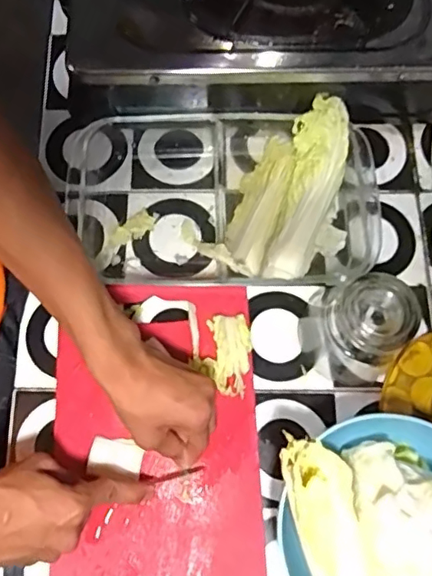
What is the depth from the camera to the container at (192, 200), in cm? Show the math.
Edge pixels: (65, 202), (380, 202)
Actual size parallel to the image plane ≈ 30.9 cm
Apparent size = 380 - 65 = 315 px
Focal length ≈ 560 px
Depth = focal length * actual size / apparent size = 560 * 30.9 / 315 = 54.9 cm
